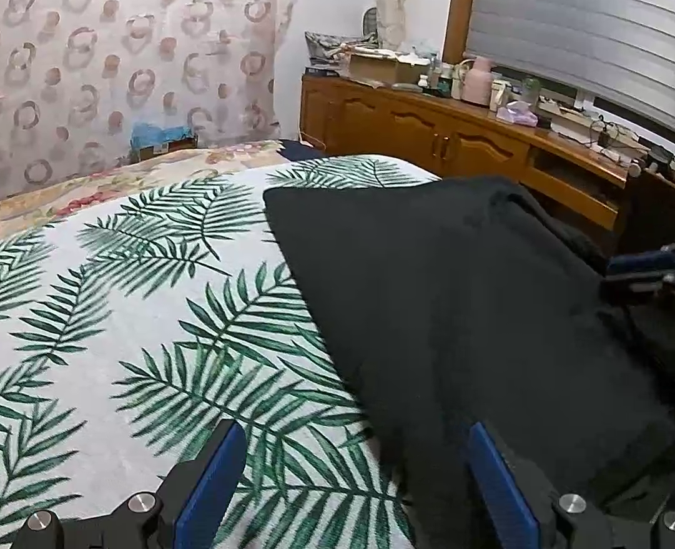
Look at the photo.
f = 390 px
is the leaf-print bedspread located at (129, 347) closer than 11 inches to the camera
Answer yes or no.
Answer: yes
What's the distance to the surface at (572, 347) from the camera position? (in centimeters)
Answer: 19.3 centimeters
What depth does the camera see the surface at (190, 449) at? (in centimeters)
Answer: 15.0 centimeters
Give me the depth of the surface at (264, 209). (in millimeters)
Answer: 330 millimeters
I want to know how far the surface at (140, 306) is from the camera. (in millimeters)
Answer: 225 millimeters
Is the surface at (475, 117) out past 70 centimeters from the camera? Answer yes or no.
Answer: yes
